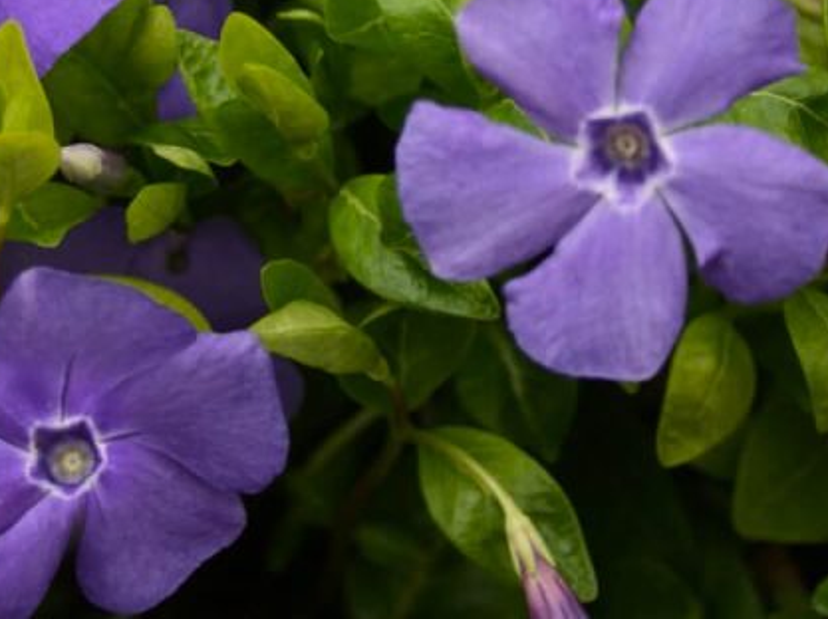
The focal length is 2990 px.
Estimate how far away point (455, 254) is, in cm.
19.0
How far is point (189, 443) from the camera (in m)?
0.207
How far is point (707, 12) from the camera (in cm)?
19.0
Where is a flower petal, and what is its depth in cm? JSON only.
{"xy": [76, 338], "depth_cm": 20.8}
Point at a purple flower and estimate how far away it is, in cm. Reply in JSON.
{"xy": [616, 161], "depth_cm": 19.6}
